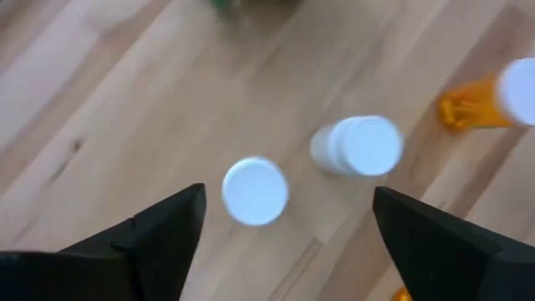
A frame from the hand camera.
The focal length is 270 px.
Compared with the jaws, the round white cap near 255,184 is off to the left.
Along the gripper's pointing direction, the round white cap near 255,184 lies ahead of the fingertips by 37 mm.
